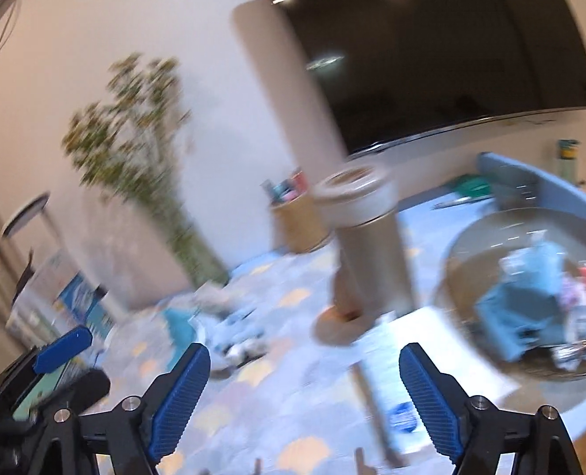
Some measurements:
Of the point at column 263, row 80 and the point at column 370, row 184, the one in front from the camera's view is the point at column 370, row 184.
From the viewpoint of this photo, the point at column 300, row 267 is 51.4 centimeters away.
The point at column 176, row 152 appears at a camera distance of 53.7 centimeters.
